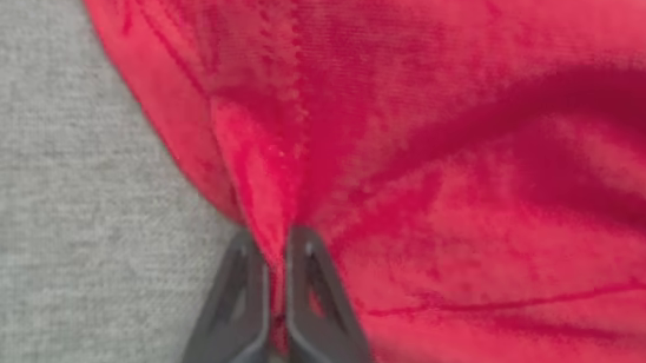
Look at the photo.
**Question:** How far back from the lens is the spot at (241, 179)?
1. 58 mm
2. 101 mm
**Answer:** 2

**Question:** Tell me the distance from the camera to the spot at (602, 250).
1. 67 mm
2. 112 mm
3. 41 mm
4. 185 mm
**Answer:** 2

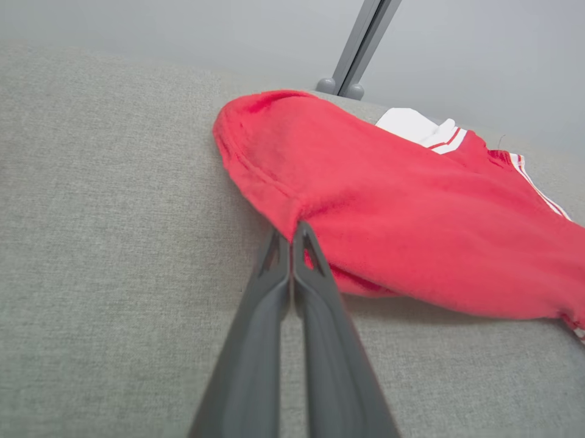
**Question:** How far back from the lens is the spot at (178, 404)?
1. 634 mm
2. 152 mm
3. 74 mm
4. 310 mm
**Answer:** 2

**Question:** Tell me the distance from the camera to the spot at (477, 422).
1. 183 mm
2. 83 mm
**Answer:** 1

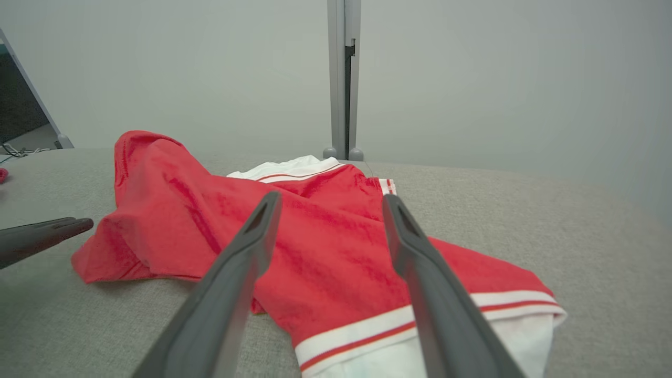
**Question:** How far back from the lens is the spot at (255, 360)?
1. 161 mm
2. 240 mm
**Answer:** 1

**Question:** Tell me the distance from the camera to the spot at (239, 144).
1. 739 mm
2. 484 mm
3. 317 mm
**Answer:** 1

